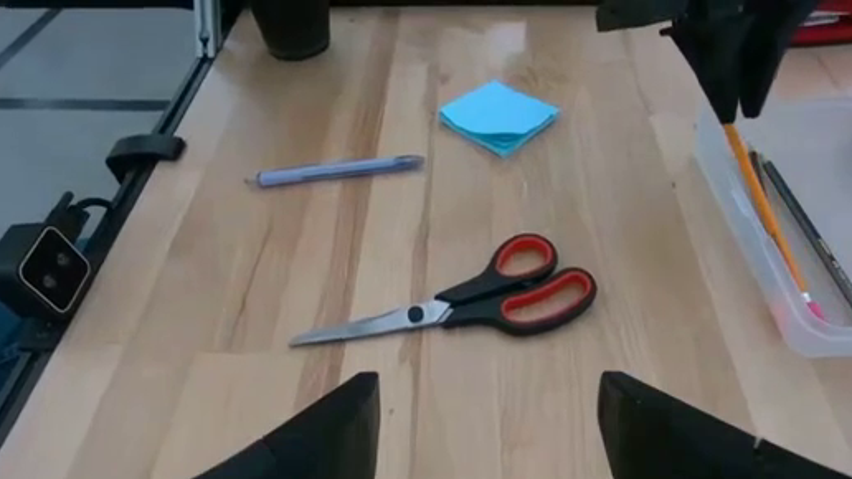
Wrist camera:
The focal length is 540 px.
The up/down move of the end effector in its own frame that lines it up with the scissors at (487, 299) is 2.5 inches down.
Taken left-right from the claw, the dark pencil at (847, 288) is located 9.9 inches right.
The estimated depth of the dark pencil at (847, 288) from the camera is 13.4 inches.
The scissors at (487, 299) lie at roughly 13.5 inches from the camera.
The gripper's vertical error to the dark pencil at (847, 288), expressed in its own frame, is 2.2 inches down.
